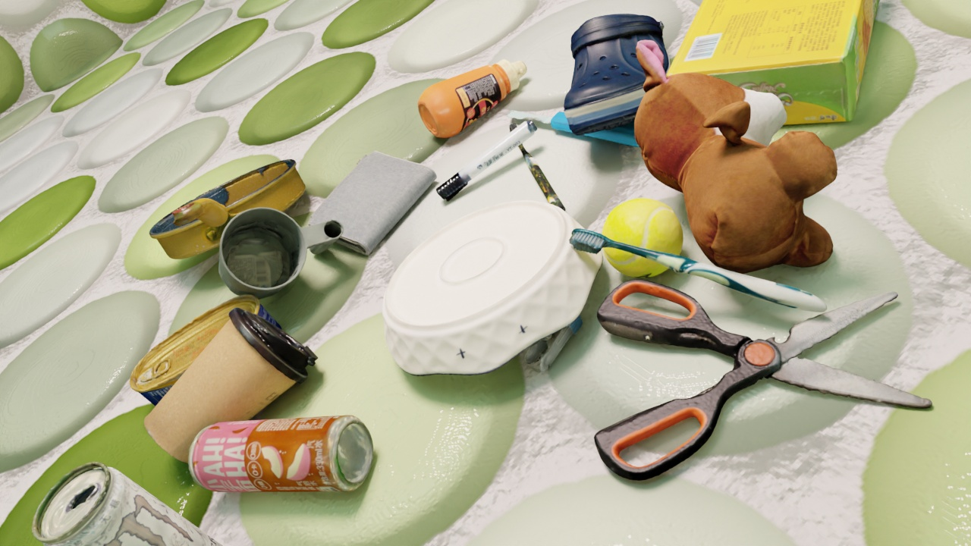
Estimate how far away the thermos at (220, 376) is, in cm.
63.5
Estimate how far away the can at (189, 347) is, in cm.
70.8
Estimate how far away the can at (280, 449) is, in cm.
56.0
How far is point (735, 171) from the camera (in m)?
0.476
